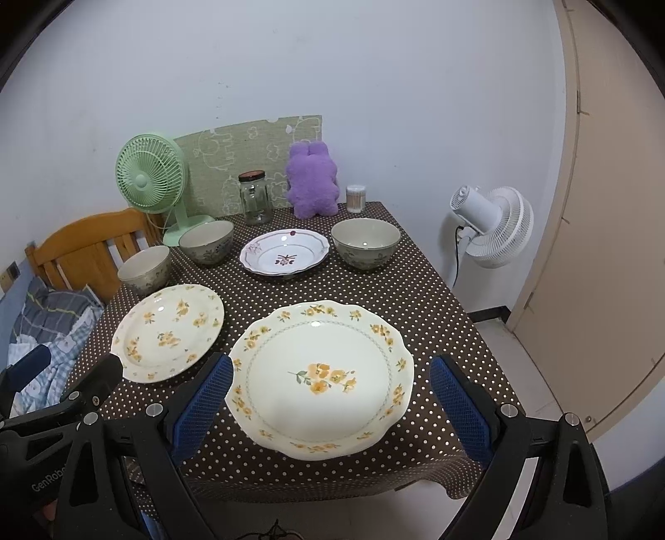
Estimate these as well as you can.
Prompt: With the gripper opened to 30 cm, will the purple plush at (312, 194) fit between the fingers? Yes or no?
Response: Yes.

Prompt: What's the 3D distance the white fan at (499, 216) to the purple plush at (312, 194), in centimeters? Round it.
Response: 56

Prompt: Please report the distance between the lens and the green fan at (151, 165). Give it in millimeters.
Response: 424

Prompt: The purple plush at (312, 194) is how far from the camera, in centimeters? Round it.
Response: 63

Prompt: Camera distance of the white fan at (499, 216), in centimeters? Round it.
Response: 63

